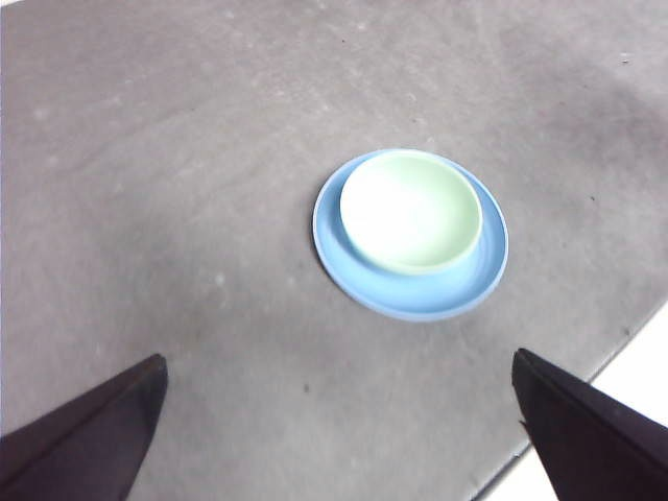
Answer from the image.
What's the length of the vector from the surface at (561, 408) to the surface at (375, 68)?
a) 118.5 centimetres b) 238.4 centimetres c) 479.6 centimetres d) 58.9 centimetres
d)
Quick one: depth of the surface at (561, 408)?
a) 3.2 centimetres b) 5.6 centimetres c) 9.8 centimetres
c)
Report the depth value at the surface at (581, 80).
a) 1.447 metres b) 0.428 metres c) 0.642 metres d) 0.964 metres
c)
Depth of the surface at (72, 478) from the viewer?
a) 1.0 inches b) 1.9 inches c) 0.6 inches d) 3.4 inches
d)
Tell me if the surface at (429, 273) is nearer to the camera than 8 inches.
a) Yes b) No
b)
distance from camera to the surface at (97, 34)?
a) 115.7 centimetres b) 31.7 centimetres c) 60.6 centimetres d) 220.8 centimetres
c)
